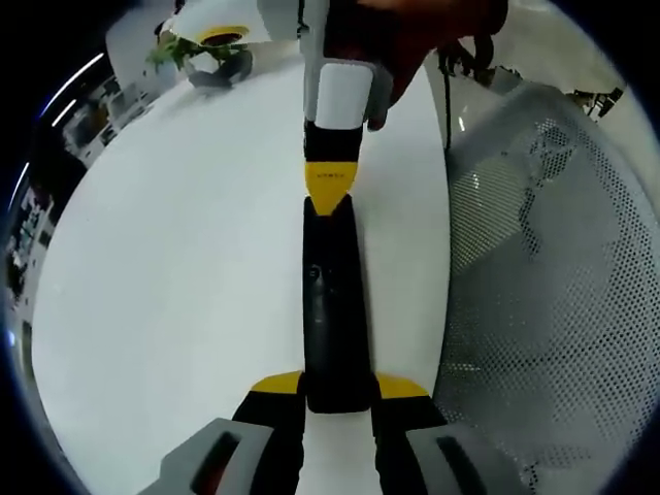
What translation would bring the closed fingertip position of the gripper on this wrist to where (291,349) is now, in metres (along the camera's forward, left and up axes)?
(0.003, 0.028, -0.004)

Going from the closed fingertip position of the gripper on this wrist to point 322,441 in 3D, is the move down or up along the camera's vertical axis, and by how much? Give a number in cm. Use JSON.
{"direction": "down", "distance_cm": 6.1}

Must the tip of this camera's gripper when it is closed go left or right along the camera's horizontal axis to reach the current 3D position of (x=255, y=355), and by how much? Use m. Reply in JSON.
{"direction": "left", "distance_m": 0.053}

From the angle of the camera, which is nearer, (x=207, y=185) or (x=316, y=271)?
(x=316, y=271)

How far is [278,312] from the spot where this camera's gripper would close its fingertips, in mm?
43

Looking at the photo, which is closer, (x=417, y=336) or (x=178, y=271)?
(x=417, y=336)

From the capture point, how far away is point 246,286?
144 millimetres

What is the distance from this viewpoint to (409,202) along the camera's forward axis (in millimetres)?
173

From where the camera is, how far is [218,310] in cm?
13.7

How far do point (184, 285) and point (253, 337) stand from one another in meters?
0.078

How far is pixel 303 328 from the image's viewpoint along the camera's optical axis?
12.5 cm

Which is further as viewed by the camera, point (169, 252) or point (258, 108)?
point (258, 108)

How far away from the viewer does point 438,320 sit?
0.133m

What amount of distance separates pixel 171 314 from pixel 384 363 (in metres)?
0.165

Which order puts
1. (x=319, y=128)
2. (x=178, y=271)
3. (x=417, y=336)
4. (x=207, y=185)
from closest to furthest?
(x=319, y=128) → (x=417, y=336) → (x=178, y=271) → (x=207, y=185)

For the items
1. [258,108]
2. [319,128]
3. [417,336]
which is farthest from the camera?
[258,108]

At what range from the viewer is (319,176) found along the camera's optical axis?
0.342 feet

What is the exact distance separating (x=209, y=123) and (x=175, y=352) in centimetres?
33.8

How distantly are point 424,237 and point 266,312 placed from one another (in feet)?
0.417

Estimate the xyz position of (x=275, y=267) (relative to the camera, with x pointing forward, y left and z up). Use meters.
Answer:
(0.150, 0.046, -0.003)

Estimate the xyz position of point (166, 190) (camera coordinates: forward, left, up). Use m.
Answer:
(0.193, 0.213, 0.089)

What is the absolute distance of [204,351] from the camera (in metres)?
0.124

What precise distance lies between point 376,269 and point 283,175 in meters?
0.123

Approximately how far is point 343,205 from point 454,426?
0.143 m

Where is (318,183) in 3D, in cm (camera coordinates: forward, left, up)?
(10.8, 1.2, 4.1)

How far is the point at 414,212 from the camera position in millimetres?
169

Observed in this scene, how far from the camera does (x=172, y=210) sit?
178 mm
